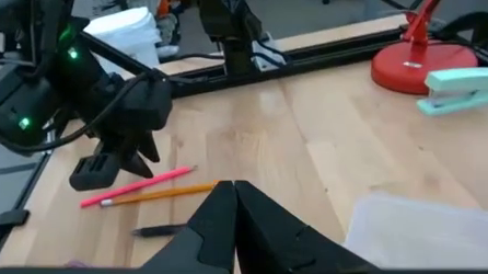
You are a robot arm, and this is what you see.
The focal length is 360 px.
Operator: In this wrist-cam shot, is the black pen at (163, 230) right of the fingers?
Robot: no
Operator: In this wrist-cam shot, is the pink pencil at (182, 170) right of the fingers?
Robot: no
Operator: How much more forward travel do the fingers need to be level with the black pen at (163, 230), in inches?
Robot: 10.1 in
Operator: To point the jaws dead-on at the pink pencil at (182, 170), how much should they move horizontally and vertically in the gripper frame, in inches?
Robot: 1.3 in to the left / 6.7 in down
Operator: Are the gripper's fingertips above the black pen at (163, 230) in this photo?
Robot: yes
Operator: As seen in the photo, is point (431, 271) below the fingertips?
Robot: yes
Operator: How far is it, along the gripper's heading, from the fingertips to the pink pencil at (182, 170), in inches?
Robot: 14.1 in
